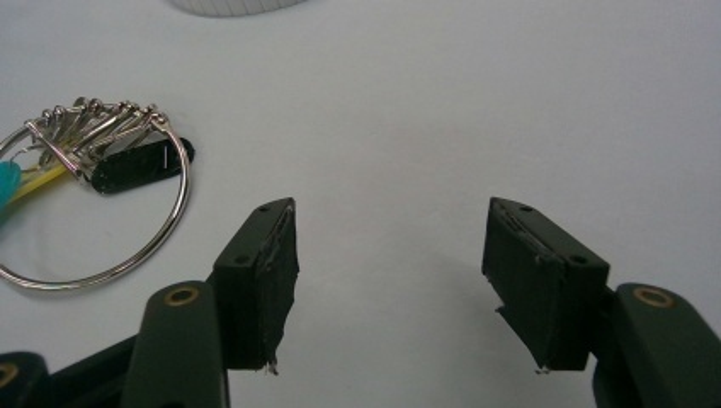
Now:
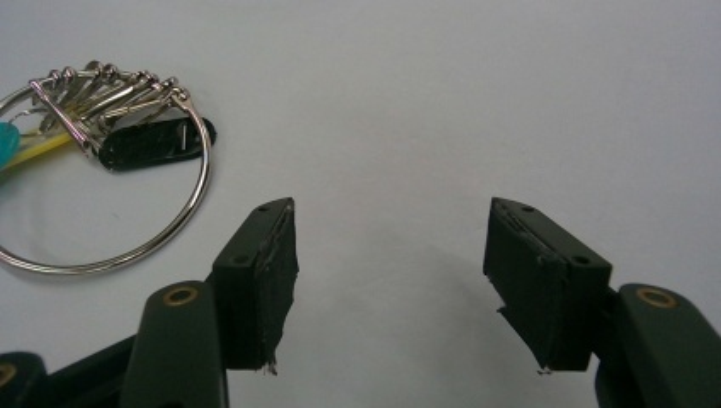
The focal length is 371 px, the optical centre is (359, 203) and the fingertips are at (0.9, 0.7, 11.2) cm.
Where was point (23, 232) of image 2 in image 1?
[29, 256]
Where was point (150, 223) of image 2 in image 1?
[139, 237]
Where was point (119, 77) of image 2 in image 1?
[104, 109]
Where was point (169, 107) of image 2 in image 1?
[150, 132]
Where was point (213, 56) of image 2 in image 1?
[189, 81]
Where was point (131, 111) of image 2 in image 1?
[117, 138]
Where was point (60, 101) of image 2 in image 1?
[54, 136]
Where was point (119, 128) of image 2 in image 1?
[108, 155]
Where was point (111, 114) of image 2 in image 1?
[99, 143]
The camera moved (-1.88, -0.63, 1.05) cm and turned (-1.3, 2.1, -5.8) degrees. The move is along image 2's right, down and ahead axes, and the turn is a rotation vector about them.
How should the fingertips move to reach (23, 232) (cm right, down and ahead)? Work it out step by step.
Match in image 1: (29, 256)
Lens distortion: small
Corrected for the turn = (29, 256) rotated by (1.3, -2.1, 5.8) degrees = (1, 214)
Disparity in x = 1 − 23 = -22 px
Pixels from centre = 1 − 359 = -358 px
Depth = (focal length × move right − pixels from centre × move ahead) / disparity = (371 × (-1.88) − (-358) × 1.05) / (-22) = (-697.48 − (-375.9)) / (-22) = -321.58 / (-22) = 14.6 cm
Right of the camera ≈ -13.4 cm
Down from the camera ≈ 1.1 cm
Offset = (right, down, depth) − fingertips = (-13.4, 1.1, 14.6) − (0.9, 0.7, 11.2) = (-14.3, 0.4, 3.4) cm
Would closing now pinch that exact spot? no
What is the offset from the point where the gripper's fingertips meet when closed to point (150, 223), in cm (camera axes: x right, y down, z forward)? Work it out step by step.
Match in image 1: (139, 237)
Lens distortion: small
Corrected for the turn = (139, 237) rotated by (1.3, -2.1, 5.8) degrees = (119, 206)
Disparity in x = 119 − 150 = -31 px
Pixels from centre = 119 − 359 = -240 px
Depth = (focal length × move right − pixels from centre × move ahead) / disparity = (371 × (-1.88) − (-240) × 1.05) / (-31) = (-697.48 − (-252)) / (-31) = -445.48 / (-31) = 14.4 cm
Right of the camera = (x − centre x) × depth / focal length = (150 − 359) × 14.4 / 371 = -8.1 cm
Down from the camera = (y − centre y) × depth / focal length = (223 − 203) × 14.4 / 371 = 0.8 cm
Offset = (right, down, depth) − fingertips = (-8.1, 0.8, 14.4) − (0.9, 0.7, 11.2) = (-9.0, 0.1, 3.2) cm
Would closing now pinch that exact spot? no
